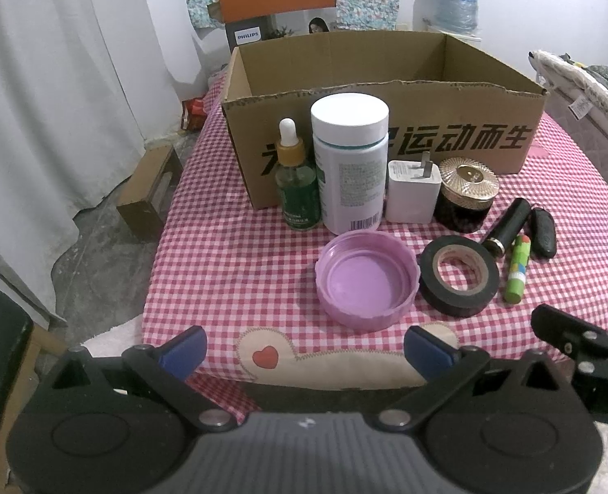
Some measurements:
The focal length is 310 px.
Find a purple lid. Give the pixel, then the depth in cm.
[367, 280], 22.9 centimeters
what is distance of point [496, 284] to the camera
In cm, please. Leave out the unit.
20.0
